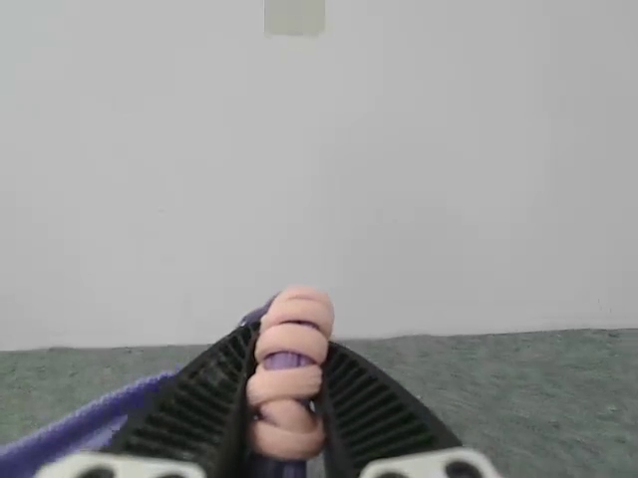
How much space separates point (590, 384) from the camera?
40.1cm

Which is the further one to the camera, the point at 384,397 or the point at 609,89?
the point at 609,89

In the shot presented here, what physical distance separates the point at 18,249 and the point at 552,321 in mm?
591

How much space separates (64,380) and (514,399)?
1.416ft

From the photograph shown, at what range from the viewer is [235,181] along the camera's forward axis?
46.8 cm

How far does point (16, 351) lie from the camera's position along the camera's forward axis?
1.675 feet

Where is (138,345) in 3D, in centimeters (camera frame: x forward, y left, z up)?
(51.2, 21.6, -12.0)

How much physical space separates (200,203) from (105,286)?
0.469 ft

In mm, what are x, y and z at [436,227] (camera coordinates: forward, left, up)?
(484, -116, 13)

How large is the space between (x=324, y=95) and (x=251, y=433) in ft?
1.300

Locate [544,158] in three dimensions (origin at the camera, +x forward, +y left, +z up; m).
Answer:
(0.469, -0.225, 0.084)

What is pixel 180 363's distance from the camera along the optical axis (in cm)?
47.2

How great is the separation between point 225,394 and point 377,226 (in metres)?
0.399

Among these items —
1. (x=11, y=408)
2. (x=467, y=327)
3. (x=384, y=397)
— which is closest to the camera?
(x=384, y=397)

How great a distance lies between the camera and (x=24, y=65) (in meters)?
0.434

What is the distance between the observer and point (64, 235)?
47.7 cm

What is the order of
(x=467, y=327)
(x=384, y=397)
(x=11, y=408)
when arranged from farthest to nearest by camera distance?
(x=467, y=327) → (x=11, y=408) → (x=384, y=397)

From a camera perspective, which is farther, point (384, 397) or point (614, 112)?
point (614, 112)

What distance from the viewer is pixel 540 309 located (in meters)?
0.514

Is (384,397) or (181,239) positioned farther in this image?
(181,239)

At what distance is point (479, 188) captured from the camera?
47.5cm

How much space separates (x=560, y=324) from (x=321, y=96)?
36.3 cm

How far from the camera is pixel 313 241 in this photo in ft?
1.596
